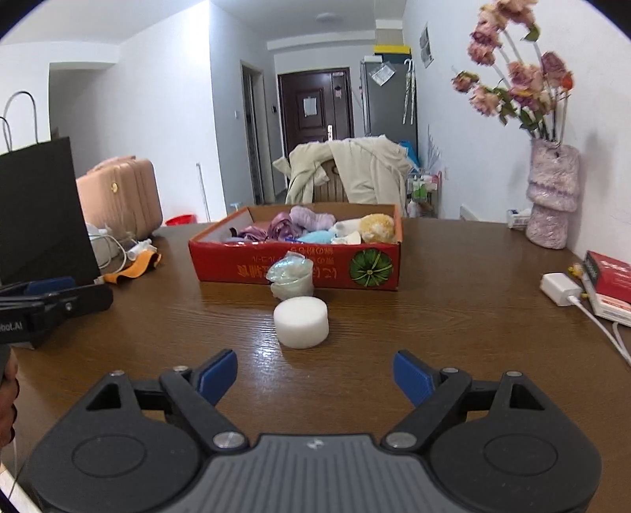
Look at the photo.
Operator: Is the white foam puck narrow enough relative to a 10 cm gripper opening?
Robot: yes
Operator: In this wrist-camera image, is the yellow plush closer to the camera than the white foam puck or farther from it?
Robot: farther
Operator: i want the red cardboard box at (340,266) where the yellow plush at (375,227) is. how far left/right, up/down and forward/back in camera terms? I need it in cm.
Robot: 6 to the right, 7 up, 7 forward
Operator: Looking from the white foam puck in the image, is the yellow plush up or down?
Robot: up
